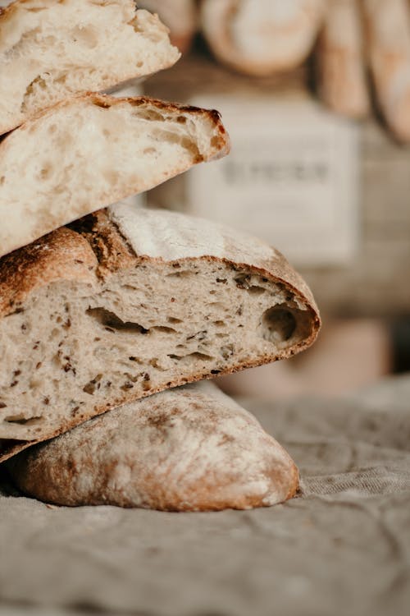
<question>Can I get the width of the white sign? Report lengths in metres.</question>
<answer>0.19 m</answer>
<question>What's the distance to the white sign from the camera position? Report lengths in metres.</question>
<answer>1.47 m</answer>
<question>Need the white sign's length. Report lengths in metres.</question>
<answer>0.27 m</answer>
